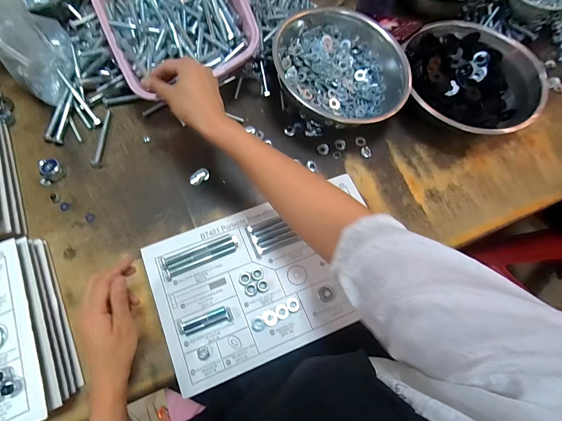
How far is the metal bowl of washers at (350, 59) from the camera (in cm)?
54.0
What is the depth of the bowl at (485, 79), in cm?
56.3
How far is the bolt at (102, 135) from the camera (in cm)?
53.7
